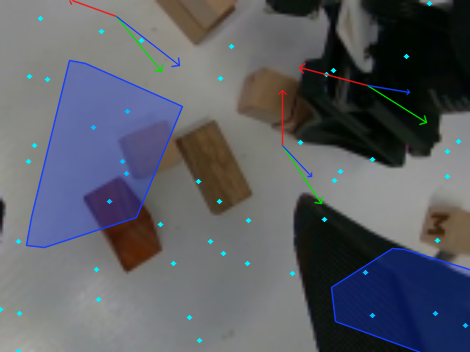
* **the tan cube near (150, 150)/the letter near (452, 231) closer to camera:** The tan cube.
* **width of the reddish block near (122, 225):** 3cm.
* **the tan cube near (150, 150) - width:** 3cm.
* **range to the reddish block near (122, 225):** 32cm.
